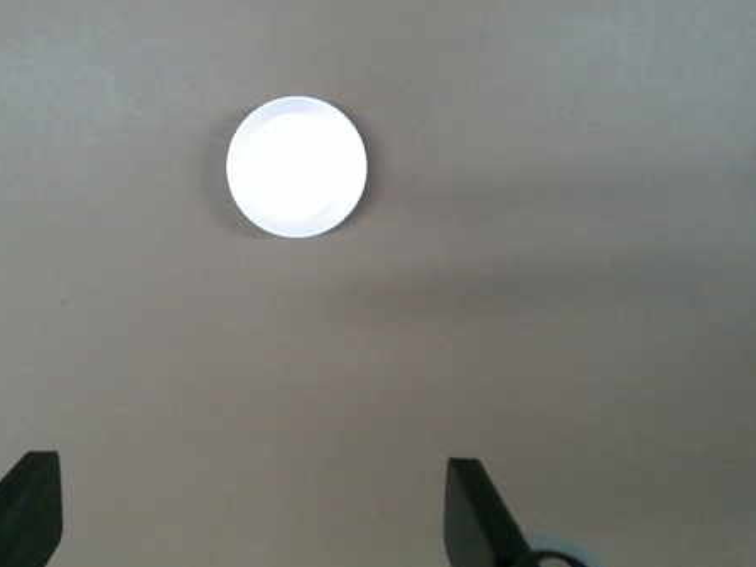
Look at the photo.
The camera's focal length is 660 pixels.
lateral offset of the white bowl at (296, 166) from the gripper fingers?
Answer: Right 0.010m
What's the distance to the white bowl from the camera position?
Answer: 0.586m
